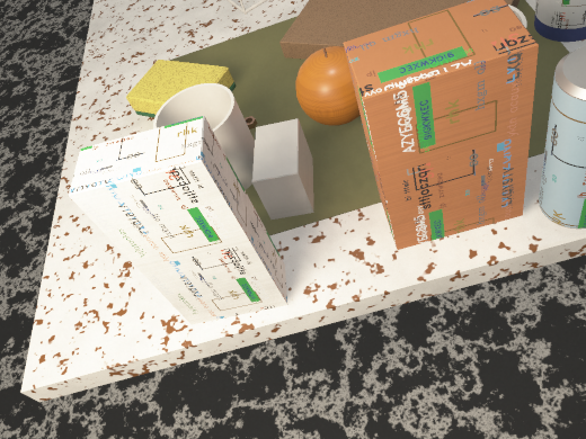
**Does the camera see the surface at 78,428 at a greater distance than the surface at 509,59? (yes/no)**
Yes

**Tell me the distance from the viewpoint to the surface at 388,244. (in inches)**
Approx. 17.6 inches

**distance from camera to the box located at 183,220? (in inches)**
Approx. 13.6 inches

